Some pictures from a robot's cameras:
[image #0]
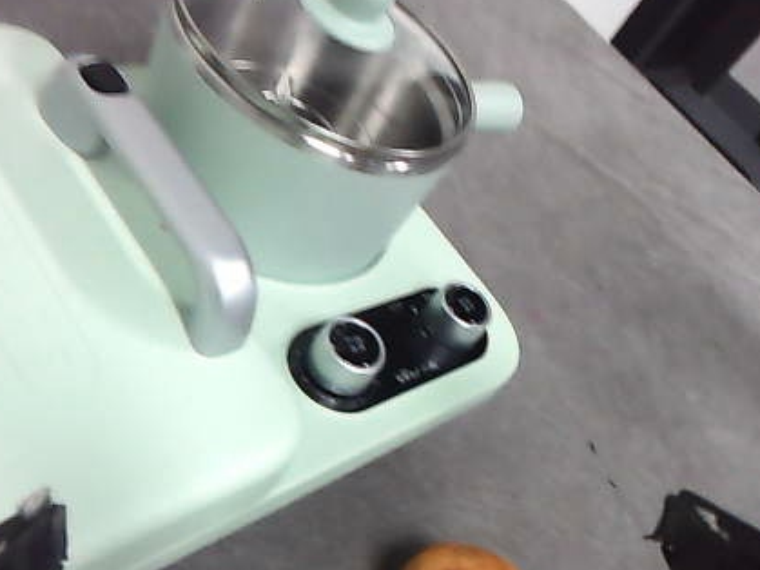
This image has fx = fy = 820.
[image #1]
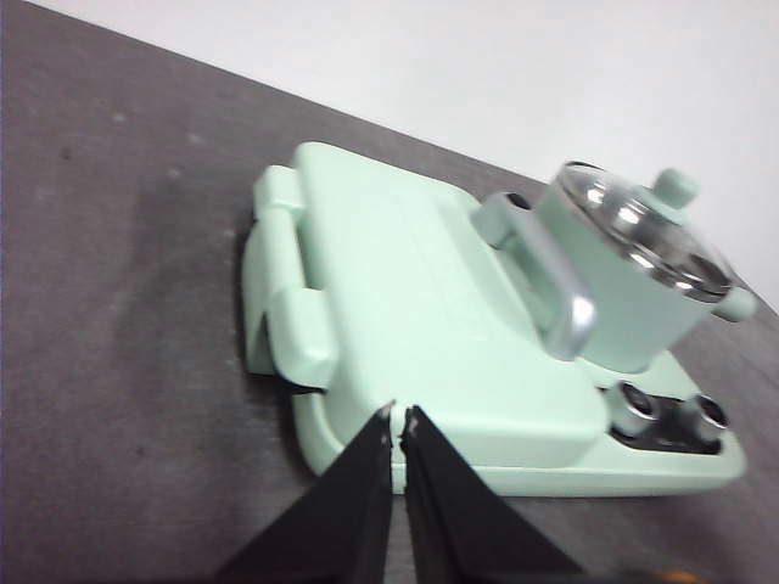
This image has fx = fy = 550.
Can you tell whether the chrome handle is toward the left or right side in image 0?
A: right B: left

B

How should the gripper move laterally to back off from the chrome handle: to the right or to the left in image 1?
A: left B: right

A

